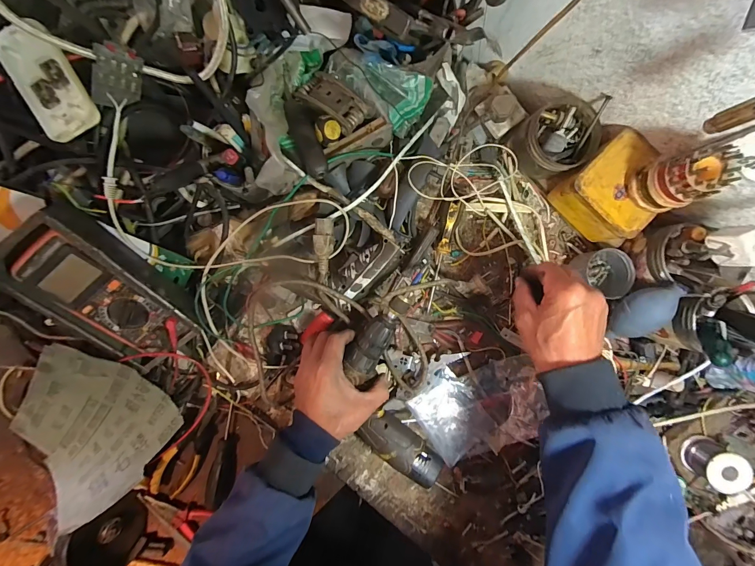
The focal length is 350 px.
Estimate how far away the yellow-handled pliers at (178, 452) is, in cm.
49.7
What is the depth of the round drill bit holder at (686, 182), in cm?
36.7
